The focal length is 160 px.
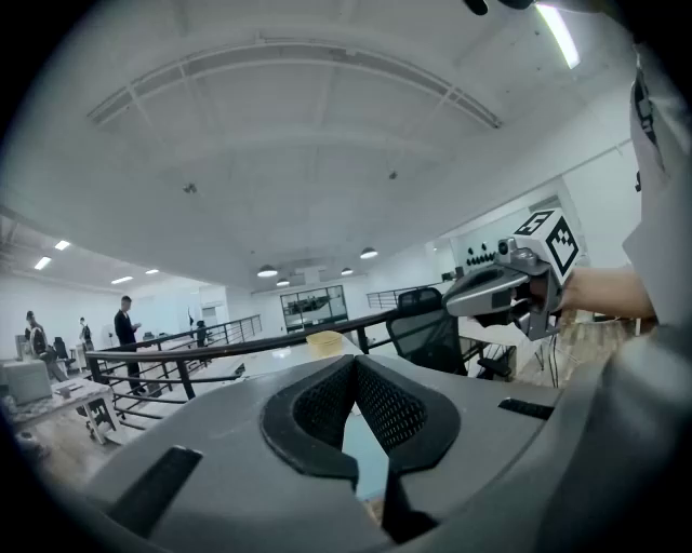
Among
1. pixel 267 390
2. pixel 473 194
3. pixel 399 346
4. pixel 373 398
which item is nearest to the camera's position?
pixel 267 390

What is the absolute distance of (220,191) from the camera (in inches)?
90.90

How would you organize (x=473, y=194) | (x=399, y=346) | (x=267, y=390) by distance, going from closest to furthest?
(x=267, y=390) → (x=399, y=346) → (x=473, y=194)

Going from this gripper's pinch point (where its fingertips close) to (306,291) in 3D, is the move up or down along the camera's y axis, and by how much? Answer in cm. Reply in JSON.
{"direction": "down", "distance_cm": 64.7}

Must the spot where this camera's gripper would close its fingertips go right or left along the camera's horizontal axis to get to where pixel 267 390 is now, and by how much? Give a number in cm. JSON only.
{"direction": "left", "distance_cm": 4.5}

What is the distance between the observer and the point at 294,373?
0.078 meters

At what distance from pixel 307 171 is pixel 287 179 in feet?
1.313

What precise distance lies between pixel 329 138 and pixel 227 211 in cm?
240.7

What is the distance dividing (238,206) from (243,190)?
0.437 meters

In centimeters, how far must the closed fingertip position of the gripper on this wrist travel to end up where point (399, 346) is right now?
102.8

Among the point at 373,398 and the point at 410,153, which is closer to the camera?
the point at 373,398

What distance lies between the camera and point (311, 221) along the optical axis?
375.7 centimetres

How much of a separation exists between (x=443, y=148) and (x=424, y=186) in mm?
914

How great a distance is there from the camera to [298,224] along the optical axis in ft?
12.181

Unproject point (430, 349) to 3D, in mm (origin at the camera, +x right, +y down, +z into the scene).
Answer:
(556, 502, 978)

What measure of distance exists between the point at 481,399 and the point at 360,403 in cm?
7.6

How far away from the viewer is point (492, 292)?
5.79 inches

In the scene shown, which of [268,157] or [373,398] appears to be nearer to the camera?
[373,398]

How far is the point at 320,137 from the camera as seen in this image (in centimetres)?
198.0

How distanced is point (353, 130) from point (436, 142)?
4.766 feet

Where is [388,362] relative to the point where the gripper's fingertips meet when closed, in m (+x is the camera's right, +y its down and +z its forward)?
(0.017, 0.001, -0.016)

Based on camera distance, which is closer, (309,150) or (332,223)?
(309,150)

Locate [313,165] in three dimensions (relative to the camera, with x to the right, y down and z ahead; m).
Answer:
(-0.589, -1.835, 2.406)

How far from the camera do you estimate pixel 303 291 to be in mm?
7002

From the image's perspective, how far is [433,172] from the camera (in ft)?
8.962

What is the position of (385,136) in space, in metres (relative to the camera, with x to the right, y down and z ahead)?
(0.581, -2.172, 2.071)

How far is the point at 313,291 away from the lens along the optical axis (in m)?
7.030
